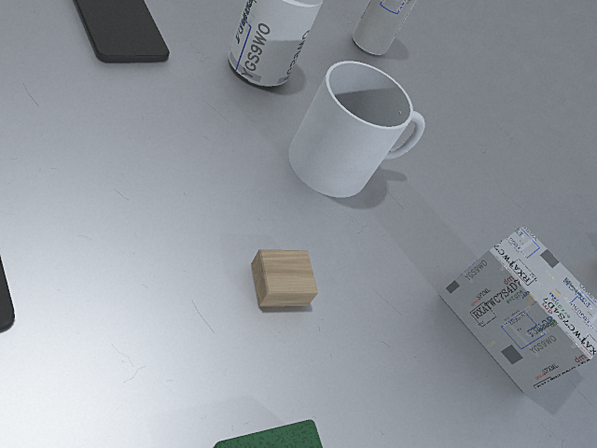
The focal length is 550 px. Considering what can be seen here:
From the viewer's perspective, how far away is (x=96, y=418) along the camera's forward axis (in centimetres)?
36.3

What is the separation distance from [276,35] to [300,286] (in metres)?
0.271

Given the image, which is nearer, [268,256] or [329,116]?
[268,256]

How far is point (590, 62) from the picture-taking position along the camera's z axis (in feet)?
3.310

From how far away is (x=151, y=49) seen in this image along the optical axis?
58.3 cm

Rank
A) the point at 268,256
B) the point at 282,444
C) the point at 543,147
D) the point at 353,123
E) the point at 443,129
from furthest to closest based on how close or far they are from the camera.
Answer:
the point at 543,147 > the point at 443,129 > the point at 353,123 > the point at 268,256 > the point at 282,444

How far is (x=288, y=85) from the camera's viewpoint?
645mm

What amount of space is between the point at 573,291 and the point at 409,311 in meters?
0.143

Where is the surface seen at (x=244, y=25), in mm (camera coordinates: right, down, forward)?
(-56, -208, 580)

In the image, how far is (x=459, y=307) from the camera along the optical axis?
1.719 feet

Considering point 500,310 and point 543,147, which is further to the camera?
point 543,147

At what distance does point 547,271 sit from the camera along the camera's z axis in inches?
19.23

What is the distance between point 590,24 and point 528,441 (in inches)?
37.77

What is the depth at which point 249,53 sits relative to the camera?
0.592 metres

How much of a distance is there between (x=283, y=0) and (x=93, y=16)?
204mm

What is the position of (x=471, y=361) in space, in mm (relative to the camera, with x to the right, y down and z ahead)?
(157, 125, 504)

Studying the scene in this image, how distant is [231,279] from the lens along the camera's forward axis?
1.518 feet
